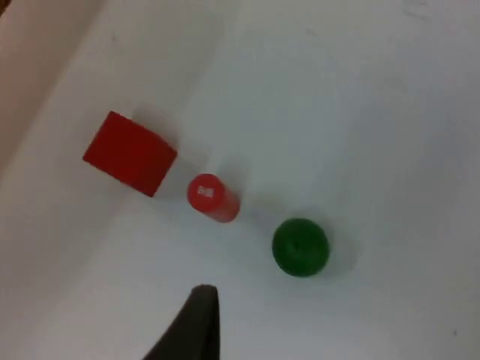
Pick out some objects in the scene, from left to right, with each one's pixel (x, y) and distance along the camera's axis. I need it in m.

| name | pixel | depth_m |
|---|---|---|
| red cube | [134, 155] | 0.366 |
| red cylinder | [207, 194] | 0.331 |
| green ball | [301, 247] | 0.333 |

